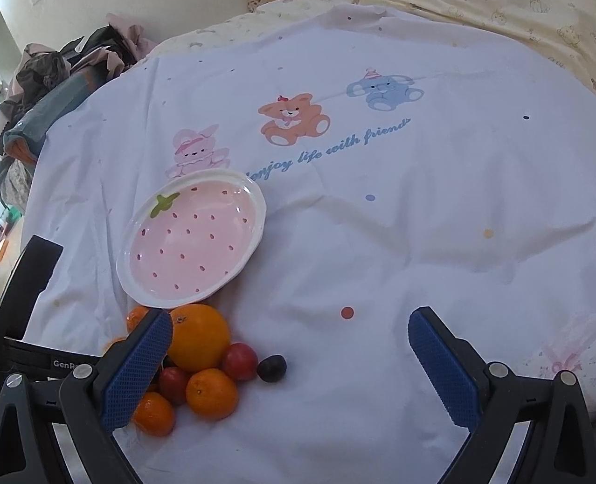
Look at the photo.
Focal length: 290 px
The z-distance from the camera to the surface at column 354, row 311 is 0.23 m.
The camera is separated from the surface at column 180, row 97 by 0.53 m.
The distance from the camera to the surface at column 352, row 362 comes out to 0.20 m.
